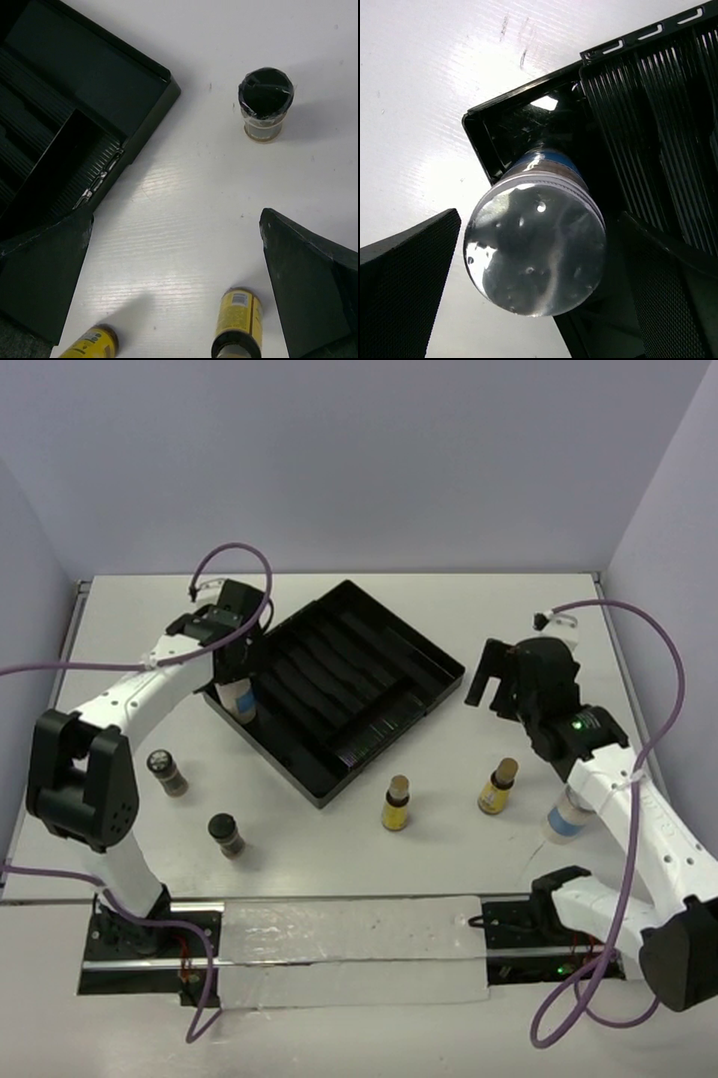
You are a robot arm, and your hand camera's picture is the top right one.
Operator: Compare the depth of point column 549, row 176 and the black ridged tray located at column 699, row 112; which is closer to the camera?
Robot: point column 549, row 176
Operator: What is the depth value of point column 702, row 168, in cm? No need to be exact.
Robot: 24 cm
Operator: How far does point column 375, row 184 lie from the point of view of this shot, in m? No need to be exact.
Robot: 0.27 m
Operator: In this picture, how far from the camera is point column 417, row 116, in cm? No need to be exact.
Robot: 26 cm
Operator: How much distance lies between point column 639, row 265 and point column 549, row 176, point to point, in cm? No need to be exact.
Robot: 5 cm
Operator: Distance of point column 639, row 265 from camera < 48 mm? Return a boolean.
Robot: false
